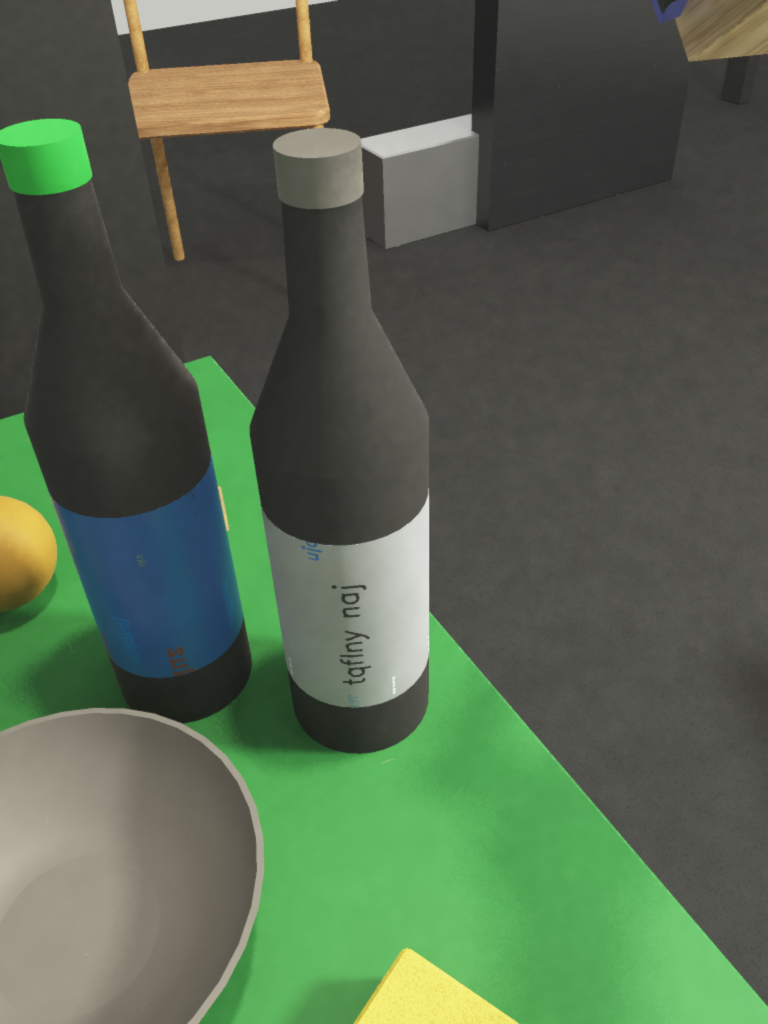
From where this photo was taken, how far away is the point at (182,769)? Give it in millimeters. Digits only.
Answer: 429
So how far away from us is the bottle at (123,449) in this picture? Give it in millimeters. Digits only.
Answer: 367
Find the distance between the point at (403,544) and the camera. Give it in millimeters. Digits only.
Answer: 383
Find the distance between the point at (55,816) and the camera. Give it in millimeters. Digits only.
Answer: 433
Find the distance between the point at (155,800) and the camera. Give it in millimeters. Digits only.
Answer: 433
